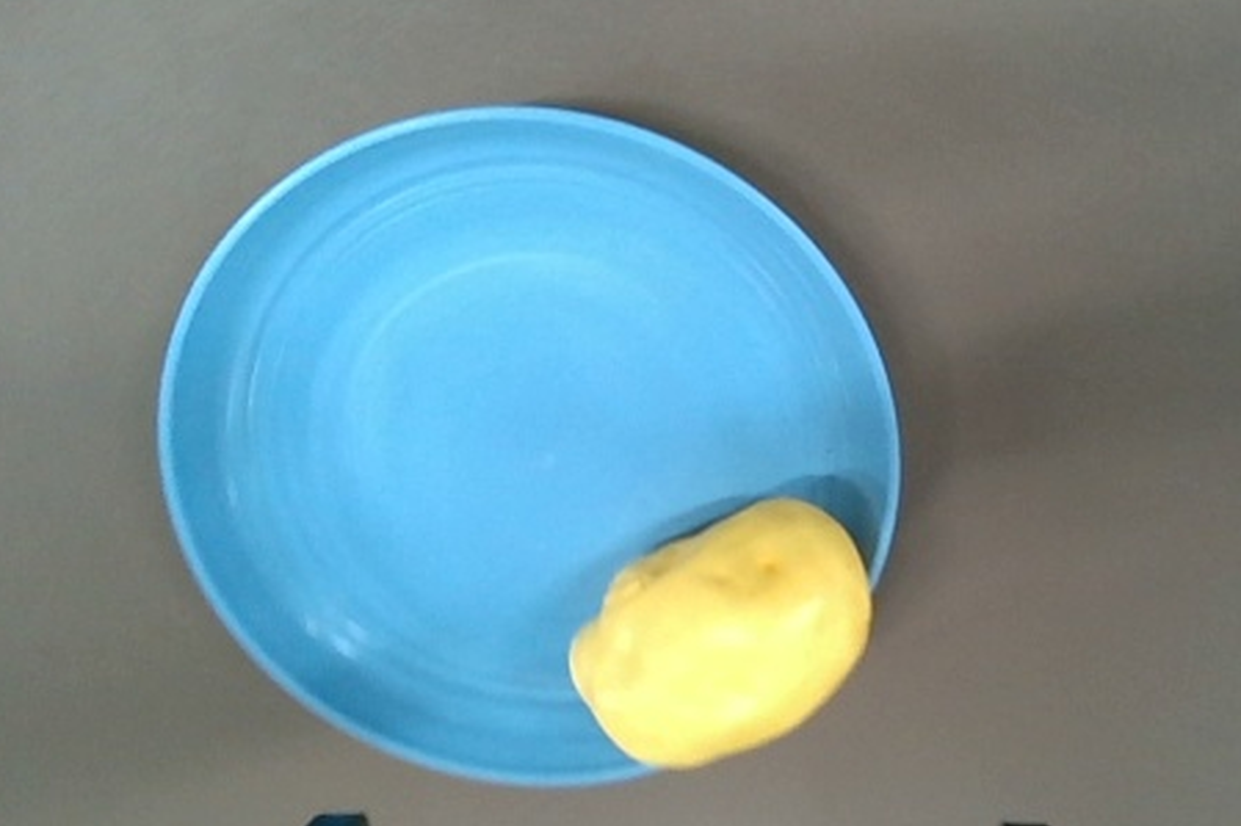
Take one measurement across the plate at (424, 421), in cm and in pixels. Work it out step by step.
Real size ≈ 19.8 cm
Edges: (246, 651), (785, 215)
Size in the image = √((785 − 246)² + (651 − 215)²) = 693 px
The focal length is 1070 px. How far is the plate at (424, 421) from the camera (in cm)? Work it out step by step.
Distance from the camera = focal length × real size ÷ size in the image = 1070 × 19.8 ÷ 693 = 30.6 cm
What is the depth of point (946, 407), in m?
0.317
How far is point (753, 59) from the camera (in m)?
0.280
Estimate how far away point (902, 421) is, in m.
0.318
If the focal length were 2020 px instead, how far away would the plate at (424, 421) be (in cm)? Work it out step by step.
Distance from the camera = focal length × real size ÷ size in the image = 2020 × 19.8 ÷ 693 = 57.7 cm
